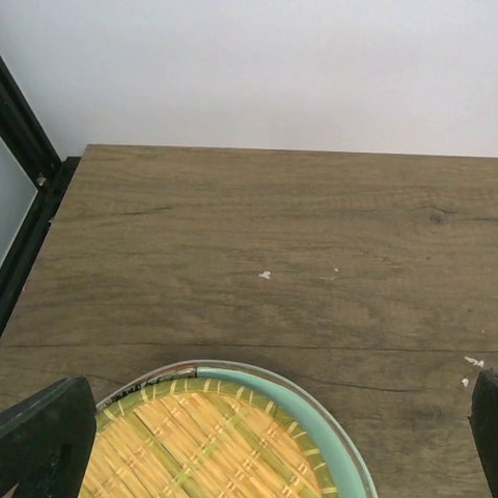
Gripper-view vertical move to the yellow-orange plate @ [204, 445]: Down.
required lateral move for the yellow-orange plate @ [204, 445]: Left.
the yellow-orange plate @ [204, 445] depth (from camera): 25 cm.
